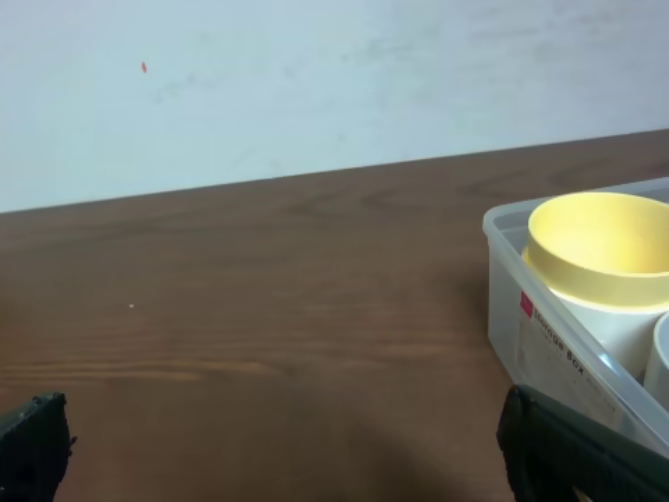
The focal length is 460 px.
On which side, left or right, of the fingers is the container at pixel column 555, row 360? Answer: Right
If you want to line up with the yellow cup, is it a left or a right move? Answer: Right
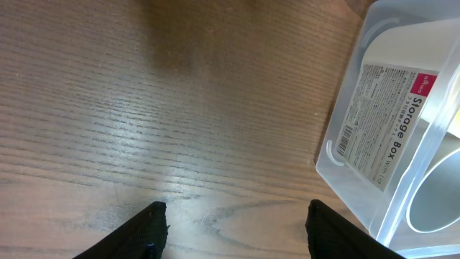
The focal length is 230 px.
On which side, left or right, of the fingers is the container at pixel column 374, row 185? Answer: Right
